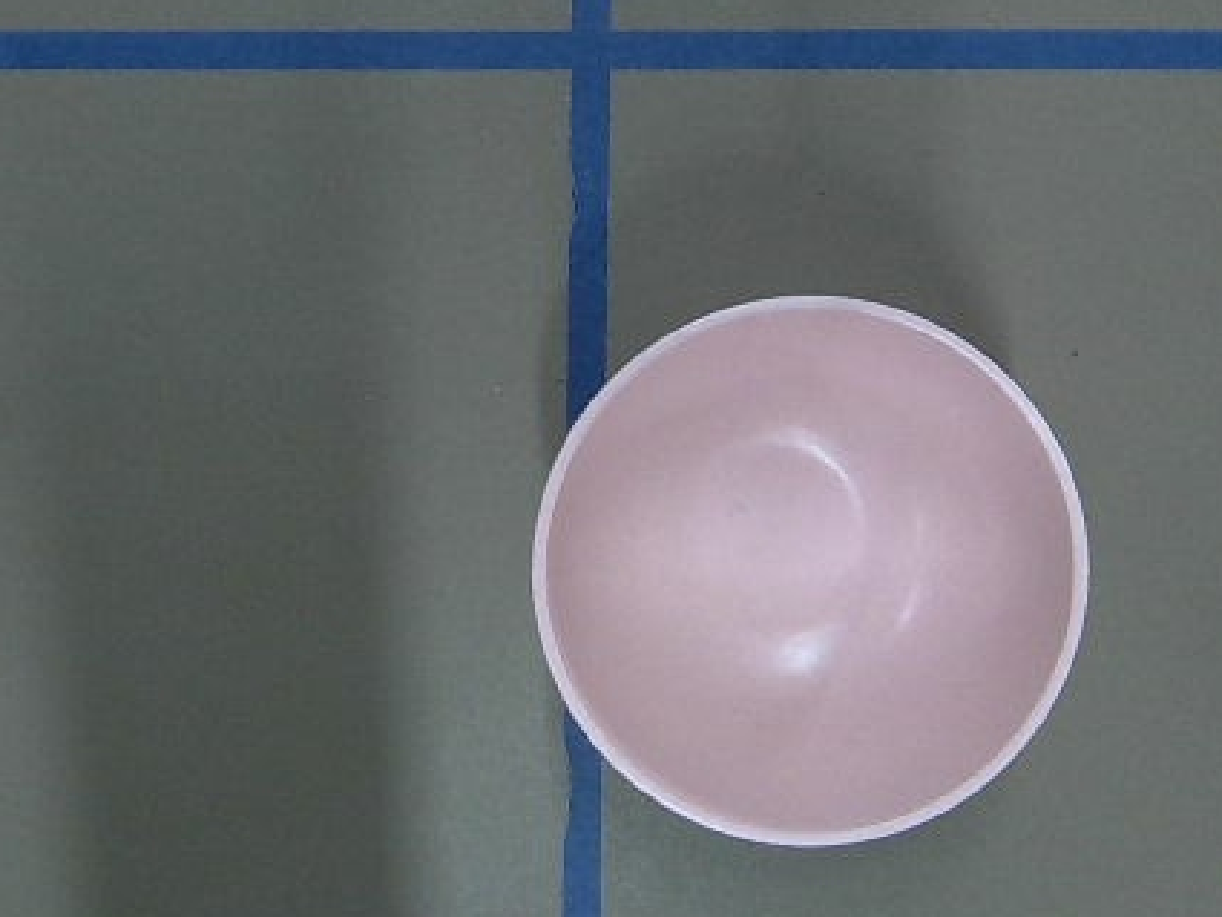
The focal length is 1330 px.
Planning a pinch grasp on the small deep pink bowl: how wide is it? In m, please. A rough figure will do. 0.12
